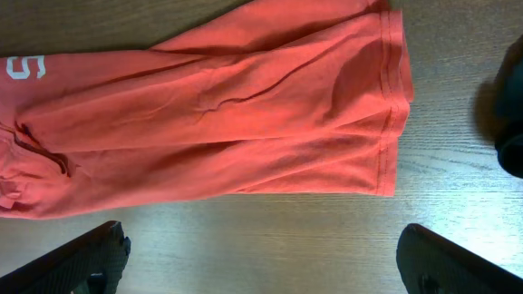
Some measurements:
(1) I'd like the distance from the camera to the lettered red cloth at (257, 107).
A: 25 cm B: 16 cm
Solution: A
